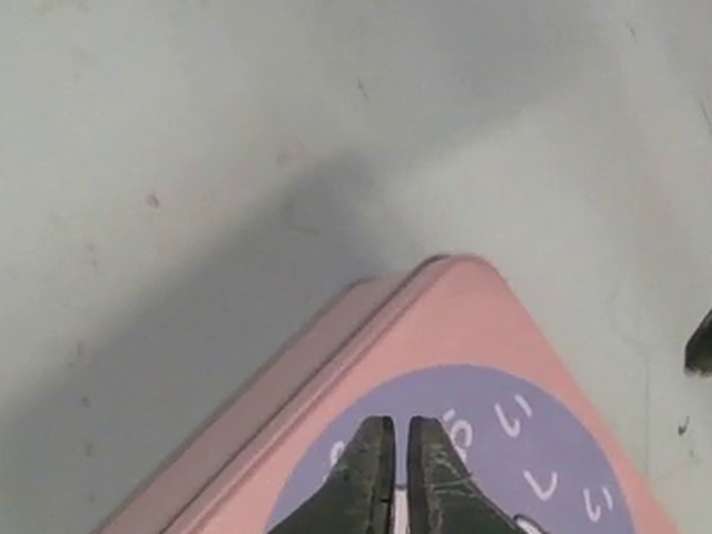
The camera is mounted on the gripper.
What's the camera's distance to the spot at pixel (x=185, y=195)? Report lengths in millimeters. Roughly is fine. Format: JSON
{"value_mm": 317}
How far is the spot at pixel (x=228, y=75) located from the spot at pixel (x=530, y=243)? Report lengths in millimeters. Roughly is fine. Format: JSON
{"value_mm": 158}
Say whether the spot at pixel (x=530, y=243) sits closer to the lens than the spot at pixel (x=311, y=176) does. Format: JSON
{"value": false}
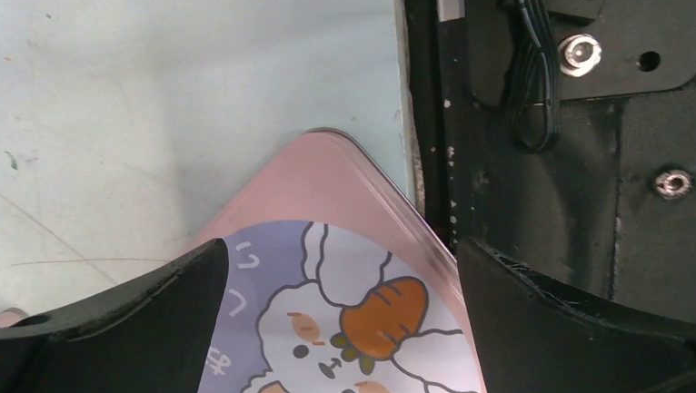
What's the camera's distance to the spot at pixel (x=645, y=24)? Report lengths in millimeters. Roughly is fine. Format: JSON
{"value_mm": 126}
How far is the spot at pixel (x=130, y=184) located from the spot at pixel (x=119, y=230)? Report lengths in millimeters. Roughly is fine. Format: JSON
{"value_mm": 32}
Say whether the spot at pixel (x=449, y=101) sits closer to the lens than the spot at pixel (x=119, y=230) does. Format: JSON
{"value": true}
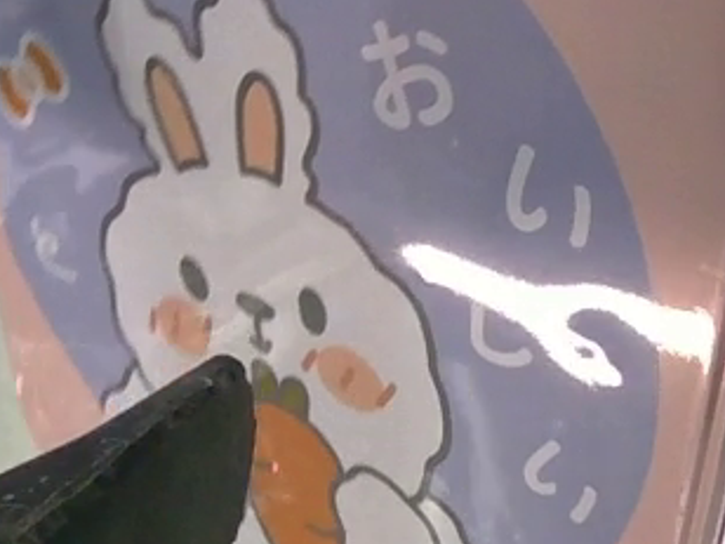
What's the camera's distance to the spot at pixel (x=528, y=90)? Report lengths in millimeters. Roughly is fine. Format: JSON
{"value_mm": 143}
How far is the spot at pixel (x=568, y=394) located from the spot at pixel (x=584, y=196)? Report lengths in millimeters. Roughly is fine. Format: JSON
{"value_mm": 35}
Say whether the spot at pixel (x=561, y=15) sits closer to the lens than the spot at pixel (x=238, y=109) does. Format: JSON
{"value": true}
